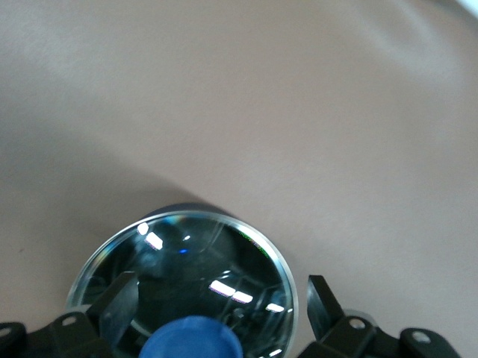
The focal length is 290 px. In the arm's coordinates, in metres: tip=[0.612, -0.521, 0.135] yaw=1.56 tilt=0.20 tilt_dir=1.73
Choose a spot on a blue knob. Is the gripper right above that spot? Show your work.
Blue knob: at (190, 340)
Spot straight below the gripper: (212, 256)
Error right in the image ≈ -0.019 m
Error up in the image ≈ -0.026 m
Image right, in the arm's axes = (cos(yaw), sin(yaw)) = (cos(1.56), sin(1.56)) = (0.011, 1.000)
Image up, in the arm's axes = (-sin(yaw), cos(yaw)) = (-1.000, 0.011)
Move = error right × image right + error up × image up = -0.019 × (0.011, 1.000) + (-0.026) × (-1.000, 0.011) = (0.026, -0.019) m
New position = tip + move = (0.612, -0.521) + (0.026, -0.019) = (0.638, -0.540) m
Length of the move = √(0.026² + (-0.019)²) = 0.032 m
Lined up (within 0.02 m)? 0.032 ≥ 0.02, so no
